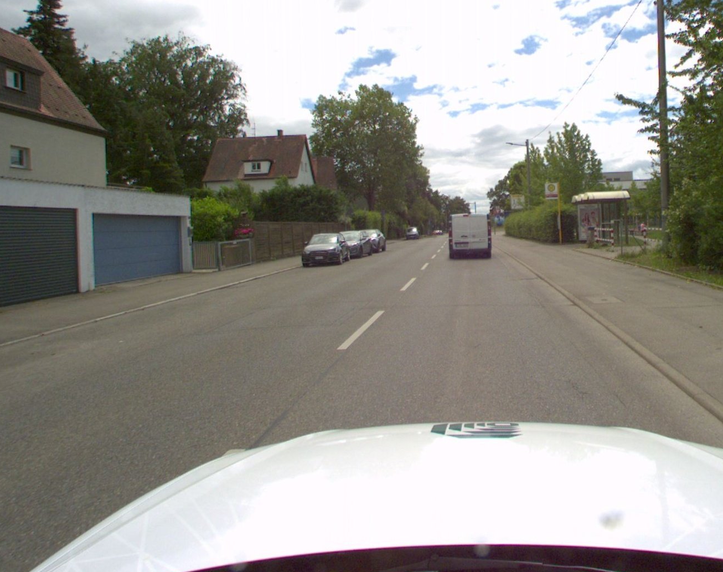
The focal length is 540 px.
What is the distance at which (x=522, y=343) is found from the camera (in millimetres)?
6637

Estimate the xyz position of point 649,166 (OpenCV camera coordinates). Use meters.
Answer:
(21.59, -8.66, 36.36)

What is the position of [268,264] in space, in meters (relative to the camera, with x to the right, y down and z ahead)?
(-4.05, -1.10, 26.41)

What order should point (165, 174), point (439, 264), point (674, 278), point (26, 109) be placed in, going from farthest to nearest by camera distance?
point (165, 174) → point (26, 109) → point (439, 264) → point (674, 278)

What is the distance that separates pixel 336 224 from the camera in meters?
42.2

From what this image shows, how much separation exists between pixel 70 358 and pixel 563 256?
1668 centimetres

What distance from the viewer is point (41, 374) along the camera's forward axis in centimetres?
740

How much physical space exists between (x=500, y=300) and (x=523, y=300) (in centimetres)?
45

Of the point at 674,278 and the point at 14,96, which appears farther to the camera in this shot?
the point at 14,96

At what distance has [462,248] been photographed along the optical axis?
21.9m

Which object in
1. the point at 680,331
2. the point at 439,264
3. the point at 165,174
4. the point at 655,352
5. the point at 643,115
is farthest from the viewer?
the point at 165,174

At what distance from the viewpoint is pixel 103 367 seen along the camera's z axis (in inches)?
293

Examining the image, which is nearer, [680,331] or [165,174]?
[680,331]

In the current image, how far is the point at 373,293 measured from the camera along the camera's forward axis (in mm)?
12422

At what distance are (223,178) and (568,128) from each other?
120 feet

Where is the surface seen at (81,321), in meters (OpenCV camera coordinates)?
(-5.33, 0.59, 12.10)

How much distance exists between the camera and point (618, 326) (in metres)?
7.00

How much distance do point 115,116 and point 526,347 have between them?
47.7 metres

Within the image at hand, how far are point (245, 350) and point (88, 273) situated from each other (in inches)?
460

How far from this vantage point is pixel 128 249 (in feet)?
64.7

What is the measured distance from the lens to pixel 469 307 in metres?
9.54

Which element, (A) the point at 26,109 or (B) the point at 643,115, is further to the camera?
(A) the point at 26,109

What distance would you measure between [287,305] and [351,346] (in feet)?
16.0
